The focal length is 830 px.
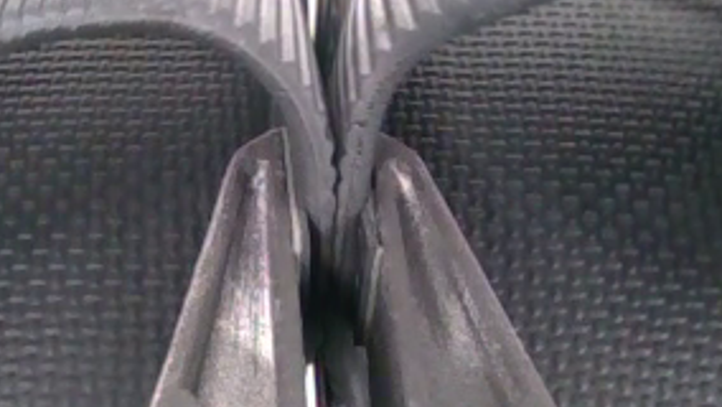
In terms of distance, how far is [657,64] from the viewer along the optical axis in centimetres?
14.2

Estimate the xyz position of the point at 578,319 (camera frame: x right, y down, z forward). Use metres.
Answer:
(0.032, 0.017, 0.131)

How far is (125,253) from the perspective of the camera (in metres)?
0.13

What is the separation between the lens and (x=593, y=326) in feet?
0.43

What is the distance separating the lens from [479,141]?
0.14 meters

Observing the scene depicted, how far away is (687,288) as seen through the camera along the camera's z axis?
136 millimetres

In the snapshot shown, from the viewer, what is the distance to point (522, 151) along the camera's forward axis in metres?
0.14

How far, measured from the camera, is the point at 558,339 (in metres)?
0.13

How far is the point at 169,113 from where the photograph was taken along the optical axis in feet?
0.42

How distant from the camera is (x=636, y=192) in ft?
0.46
